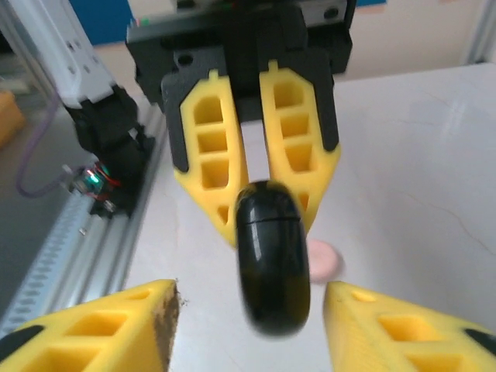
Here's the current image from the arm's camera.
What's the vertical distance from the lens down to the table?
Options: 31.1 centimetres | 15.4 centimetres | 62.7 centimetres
31.1 centimetres

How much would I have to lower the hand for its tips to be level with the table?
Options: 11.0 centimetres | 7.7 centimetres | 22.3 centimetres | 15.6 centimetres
22.3 centimetres

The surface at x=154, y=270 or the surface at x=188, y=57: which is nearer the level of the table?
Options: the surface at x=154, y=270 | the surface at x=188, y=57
the surface at x=154, y=270

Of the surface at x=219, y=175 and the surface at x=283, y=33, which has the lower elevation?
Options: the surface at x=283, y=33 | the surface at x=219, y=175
the surface at x=219, y=175

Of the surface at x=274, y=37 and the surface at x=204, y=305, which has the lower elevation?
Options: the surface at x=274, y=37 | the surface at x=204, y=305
the surface at x=204, y=305

